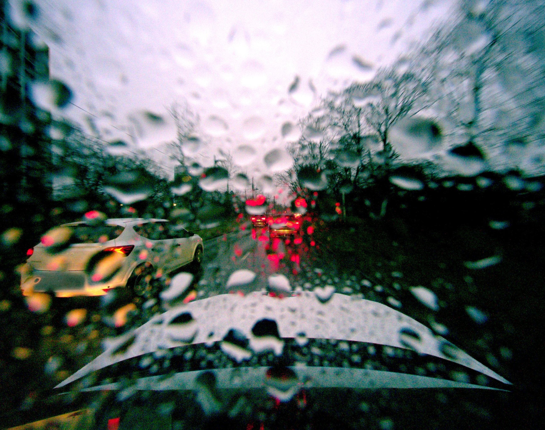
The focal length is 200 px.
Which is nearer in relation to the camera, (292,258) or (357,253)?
(357,253)

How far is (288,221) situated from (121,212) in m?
36.6

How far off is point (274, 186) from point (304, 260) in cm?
2753

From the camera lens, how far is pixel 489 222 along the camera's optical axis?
27.5 ft

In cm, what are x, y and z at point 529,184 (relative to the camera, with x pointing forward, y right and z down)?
(781, 971, -111)

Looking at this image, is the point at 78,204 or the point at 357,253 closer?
the point at 357,253

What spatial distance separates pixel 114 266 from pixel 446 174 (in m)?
13.9

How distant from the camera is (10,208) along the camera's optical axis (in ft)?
70.4

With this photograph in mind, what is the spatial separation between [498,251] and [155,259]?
8720mm

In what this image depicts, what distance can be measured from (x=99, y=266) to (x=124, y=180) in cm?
3535

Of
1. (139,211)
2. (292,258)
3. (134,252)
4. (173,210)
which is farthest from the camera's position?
(173,210)

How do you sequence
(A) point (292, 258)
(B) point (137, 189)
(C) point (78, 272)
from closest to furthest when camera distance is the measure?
(C) point (78, 272) → (A) point (292, 258) → (B) point (137, 189)

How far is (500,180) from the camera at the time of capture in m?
8.02

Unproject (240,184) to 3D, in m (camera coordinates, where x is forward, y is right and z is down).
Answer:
(32.95, -5.77, -4.67)

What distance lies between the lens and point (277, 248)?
1125 cm

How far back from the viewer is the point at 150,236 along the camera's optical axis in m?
4.17

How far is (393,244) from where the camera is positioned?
7.69 metres

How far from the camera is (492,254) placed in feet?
18.0

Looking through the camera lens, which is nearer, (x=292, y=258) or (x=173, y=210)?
(x=292, y=258)

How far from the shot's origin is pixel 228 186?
22.4m

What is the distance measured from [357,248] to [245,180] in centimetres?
2728

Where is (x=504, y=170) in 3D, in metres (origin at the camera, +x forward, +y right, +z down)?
(8.36, 9.33, -1.75)

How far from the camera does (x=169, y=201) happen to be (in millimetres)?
57966
